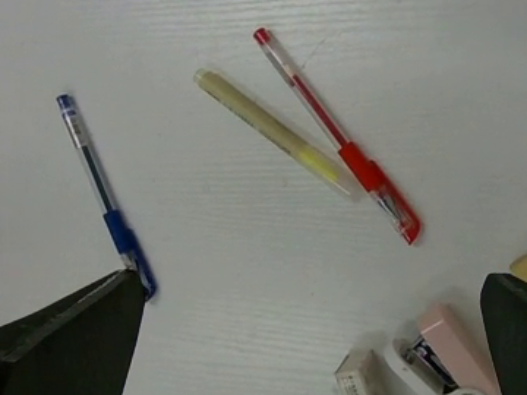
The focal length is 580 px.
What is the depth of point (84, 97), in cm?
37.9
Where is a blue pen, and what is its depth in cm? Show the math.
Position in the image: (123, 236)
Endpoints: (59, 95), (151, 298)
Span in pixels = sqrt((151 - 59)^2 + (298 - 95)^2) = 223 px
Actual span ≈ 14.7 cm
Distance from the camera = focal length * actual span / span in pixels = 580 * 14.7 / 223 = 38.2 cm
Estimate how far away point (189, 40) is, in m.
0.348
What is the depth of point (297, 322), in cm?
35.3
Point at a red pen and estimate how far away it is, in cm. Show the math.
Position in the image: (366, 170)
Endpoints: (257, 31), (418, 236)
Span in pixels = sqrt((418 - 257)^2 + (236 - 31)^2) = 261 px
Actual span ≈ 14.7 cm
Distance from the camera = focal length * actual span / span in pixels = 580 * 14.7 / 261 = 32.7 cm
